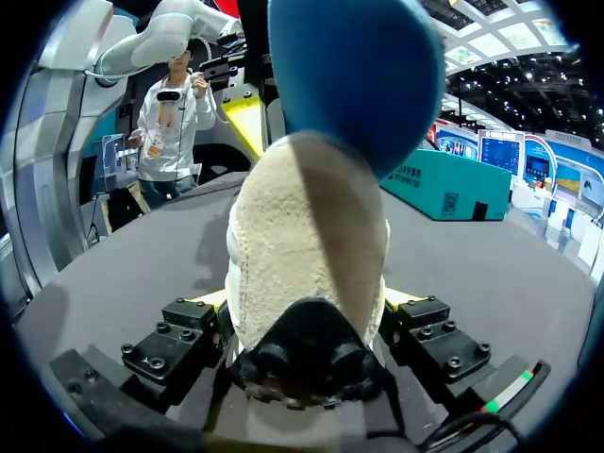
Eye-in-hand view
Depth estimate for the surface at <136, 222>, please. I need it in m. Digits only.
0.291
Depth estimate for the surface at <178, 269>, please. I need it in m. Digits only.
0.182
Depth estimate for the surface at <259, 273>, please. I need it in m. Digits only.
0.065
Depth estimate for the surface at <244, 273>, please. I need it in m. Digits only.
0.065
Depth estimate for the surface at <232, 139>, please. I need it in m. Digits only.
2.346
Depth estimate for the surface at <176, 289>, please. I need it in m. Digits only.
0.152
